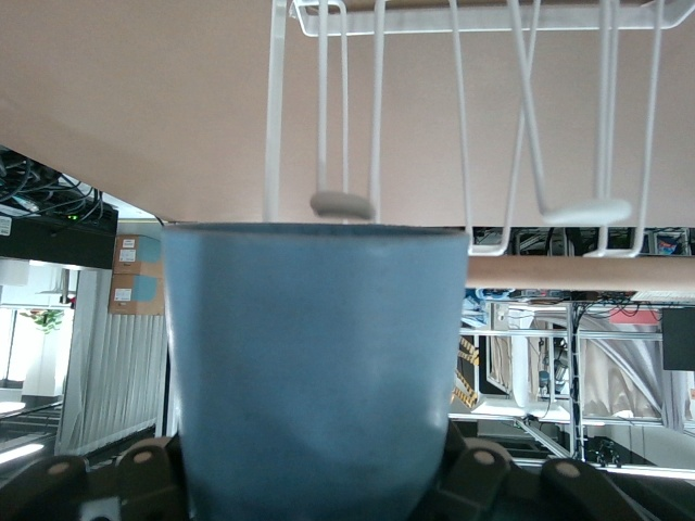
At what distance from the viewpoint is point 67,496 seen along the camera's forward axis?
101mm

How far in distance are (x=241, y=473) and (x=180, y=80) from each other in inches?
13.61

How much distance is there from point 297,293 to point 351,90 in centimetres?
31.7

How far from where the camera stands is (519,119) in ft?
1.272

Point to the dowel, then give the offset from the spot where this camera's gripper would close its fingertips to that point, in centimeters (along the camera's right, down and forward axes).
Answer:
(576, 272), offset (10.0, -5.9, 0.3)

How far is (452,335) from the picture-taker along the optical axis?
9.6cm

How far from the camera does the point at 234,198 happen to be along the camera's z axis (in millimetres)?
690

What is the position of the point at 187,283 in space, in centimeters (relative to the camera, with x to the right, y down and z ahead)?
(-3.4, 0.4, 8.8)

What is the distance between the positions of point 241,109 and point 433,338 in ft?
1.190

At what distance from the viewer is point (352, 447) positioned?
87mm

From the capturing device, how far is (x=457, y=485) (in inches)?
3.76

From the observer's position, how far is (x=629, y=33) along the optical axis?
0.275 metres

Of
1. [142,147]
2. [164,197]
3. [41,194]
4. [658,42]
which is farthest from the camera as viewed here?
[164,197]

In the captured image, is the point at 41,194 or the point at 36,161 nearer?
the point at 36,161

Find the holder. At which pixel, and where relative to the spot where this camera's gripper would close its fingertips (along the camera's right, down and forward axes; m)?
[464,131], offset (0.120, -0.191, 0.242)

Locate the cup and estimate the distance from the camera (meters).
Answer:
[313, 370], 0.083 meters

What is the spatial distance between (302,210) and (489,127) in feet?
1.346

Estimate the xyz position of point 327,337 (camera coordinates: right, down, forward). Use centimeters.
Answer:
(-0.5, 1.4, 8.2)

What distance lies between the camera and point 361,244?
79 millimetres

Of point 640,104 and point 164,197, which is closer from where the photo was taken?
point 640,104
